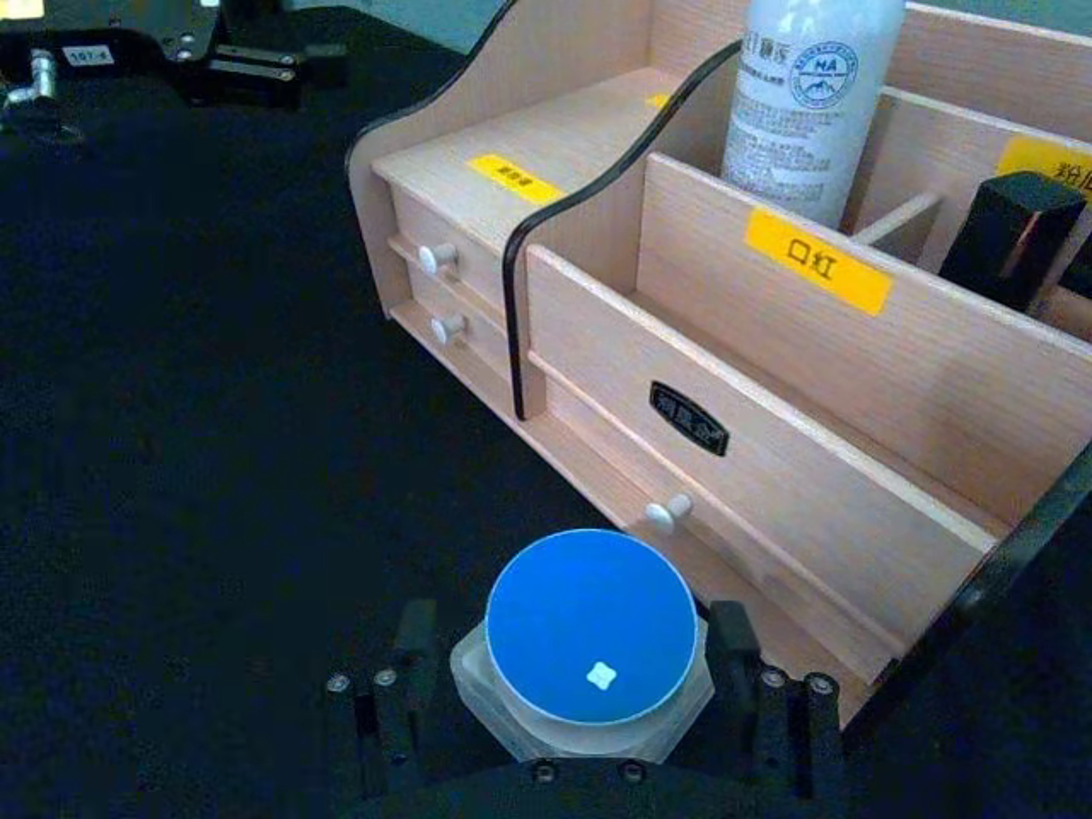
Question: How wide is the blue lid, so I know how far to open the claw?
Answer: 5.2 centimetres.

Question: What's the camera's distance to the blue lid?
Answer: 17.0 centimetres.

